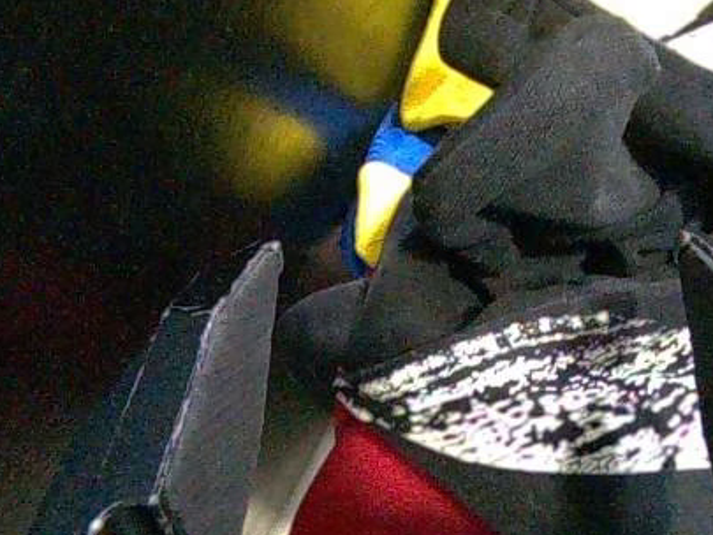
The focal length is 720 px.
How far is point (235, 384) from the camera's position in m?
0.088

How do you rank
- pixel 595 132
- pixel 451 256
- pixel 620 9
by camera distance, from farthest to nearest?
pixel 620 9
pixel 451 256
pixel 595 132

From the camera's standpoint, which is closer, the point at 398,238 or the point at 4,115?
the point at 4,115

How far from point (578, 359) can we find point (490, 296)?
23mm

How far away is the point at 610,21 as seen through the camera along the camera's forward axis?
110 millimetres

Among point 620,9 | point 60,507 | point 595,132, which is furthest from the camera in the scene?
point 620,9

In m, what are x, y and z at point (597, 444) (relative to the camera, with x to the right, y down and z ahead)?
(0.044, 0.032, 0.129)

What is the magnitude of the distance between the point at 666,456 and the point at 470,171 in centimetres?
6.4

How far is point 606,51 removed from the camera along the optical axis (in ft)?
0.356

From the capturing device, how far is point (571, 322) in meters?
0.134

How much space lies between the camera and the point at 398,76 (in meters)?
0.216

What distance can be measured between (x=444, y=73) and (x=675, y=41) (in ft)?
0.228

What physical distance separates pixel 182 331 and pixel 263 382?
0.066 feet

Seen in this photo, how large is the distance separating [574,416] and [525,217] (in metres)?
0.038

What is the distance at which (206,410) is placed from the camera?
79 mm

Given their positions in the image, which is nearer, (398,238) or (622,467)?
(622,467)

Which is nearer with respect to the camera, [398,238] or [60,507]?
[60,507]

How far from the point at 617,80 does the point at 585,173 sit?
0.018 meters

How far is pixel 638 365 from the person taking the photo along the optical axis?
0.434 feet

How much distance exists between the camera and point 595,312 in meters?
0.133

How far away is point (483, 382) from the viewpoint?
0.446 ft

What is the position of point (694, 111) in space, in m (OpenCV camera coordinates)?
(0.061, -0.028, 0.125)

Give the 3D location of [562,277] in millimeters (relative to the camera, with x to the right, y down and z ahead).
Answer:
(41, 2, 142)
